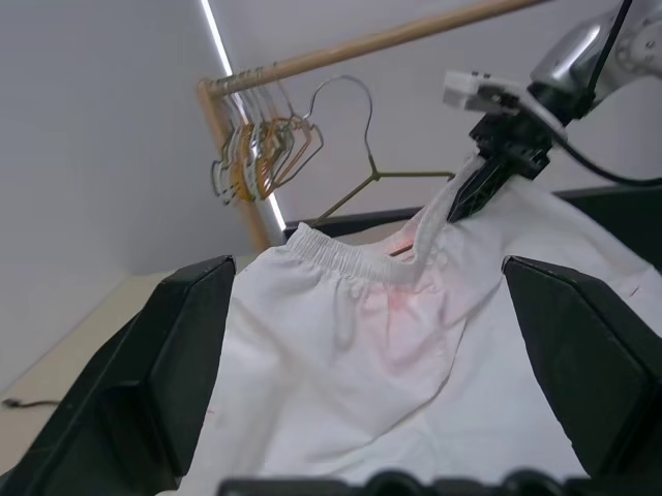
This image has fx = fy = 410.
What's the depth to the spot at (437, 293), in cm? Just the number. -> 35.6
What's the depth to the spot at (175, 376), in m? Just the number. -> 0.067
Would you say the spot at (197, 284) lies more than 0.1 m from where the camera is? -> No.
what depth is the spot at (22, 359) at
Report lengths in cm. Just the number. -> 58.8
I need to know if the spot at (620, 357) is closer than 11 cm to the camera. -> Yes.
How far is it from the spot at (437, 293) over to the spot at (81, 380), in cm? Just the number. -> 32.2
